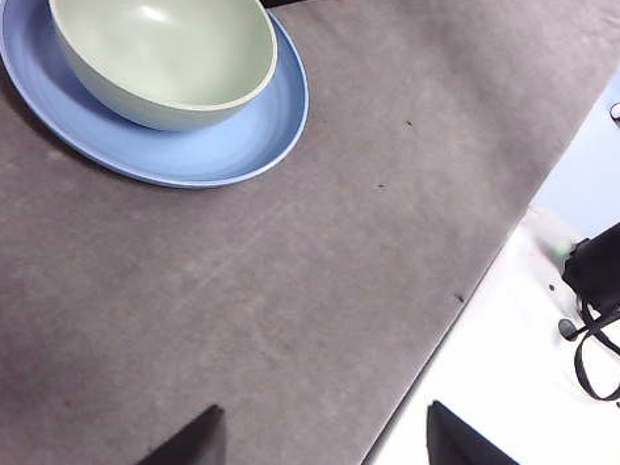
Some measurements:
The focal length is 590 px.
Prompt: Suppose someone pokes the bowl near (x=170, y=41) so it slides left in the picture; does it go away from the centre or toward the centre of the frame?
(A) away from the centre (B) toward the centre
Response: (A) away from the centre

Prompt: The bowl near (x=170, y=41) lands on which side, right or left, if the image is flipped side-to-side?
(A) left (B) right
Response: (B) right

